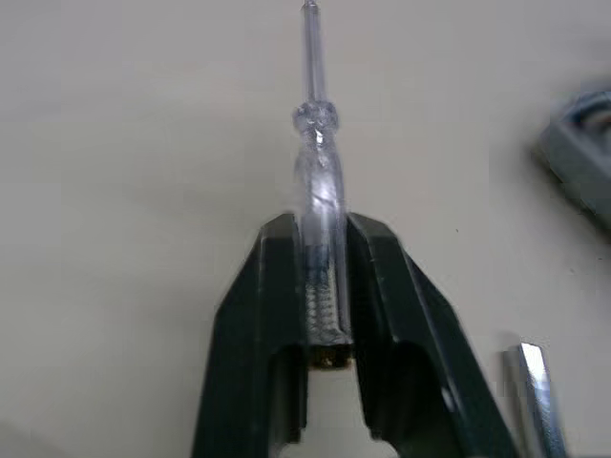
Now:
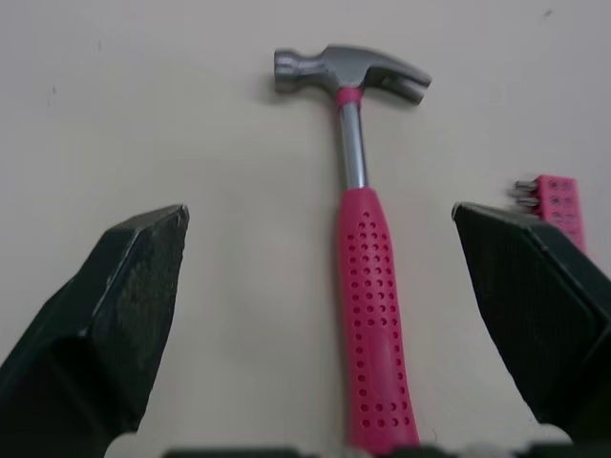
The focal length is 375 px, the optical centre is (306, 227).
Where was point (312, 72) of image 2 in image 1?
out of view
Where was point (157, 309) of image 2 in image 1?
on the gripper
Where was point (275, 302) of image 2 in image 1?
out of view
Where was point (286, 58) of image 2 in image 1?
out of view
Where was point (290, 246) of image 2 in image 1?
out of view
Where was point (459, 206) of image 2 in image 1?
on the gripper
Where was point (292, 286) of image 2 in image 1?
out of view
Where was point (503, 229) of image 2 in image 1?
on the gripper
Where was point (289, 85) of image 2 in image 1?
out of view
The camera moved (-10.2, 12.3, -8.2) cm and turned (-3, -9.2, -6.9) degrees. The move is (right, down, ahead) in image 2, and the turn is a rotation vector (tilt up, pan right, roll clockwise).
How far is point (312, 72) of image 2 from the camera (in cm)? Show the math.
Same point in image 1: out of view, so can't triangulate
Depth ≈ 18.4 cm
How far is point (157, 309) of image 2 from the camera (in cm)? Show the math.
Same point in image 1: it moves with the camera, so can't triangulate
Depth ≈ 7.5 cm
